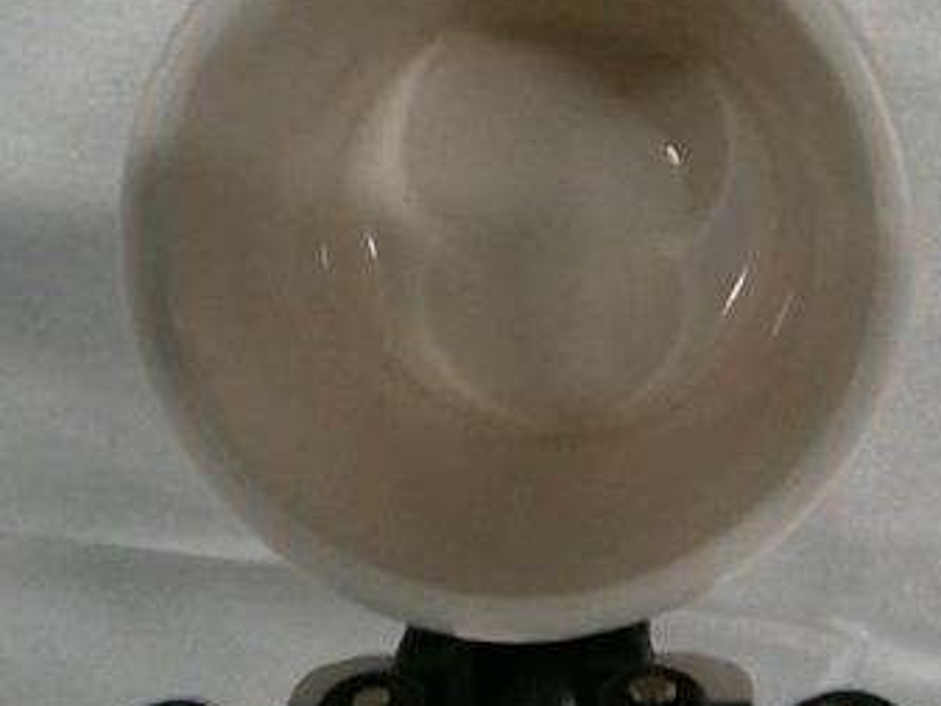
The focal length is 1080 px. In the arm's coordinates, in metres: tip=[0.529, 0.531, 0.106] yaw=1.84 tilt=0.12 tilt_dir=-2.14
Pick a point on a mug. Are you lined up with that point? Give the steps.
Mug: at (520, 233)
Spot straight below the gripper: (539, 603)
Gap right in the picture ≈ -0.008 m
Gap up in the picture ≈ 0.055 m
Picture right, in the arm's axes = (cos(yaw), sin(yaw)) = (cos(1.84), sin(1.84)) = (-0.266, 0.964)
Picture up, in the arm's axes = (-sin(yaw), cos(yaw)) = (-0.964, -0.266)
Move = gap right × picture right + gap up × picture up = -0.008 × (-0.266, 0.964) + 0.055 × (-0.964, -0.266) = (-0.051, -0.022) m
New position = tip + move = (0.529, 0.531) + (-0.051, -0.022) = (0.478, 0.509) m
Length of the move = √((-0.051)² + (-0.022)²) = 0.056 m
Lined up (within 0.02 m)? 0.056 ≥ 0.02, so no
